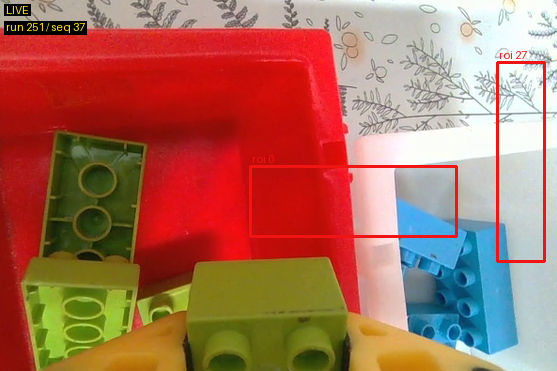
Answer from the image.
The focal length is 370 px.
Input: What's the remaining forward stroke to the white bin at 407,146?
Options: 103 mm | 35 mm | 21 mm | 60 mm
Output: 35 mm
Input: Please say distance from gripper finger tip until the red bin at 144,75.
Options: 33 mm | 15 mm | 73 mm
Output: 73 mm
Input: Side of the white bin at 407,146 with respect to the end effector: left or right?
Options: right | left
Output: right
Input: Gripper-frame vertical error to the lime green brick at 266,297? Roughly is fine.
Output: 19 mm up
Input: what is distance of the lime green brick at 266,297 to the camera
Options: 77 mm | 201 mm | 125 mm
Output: 77 mm
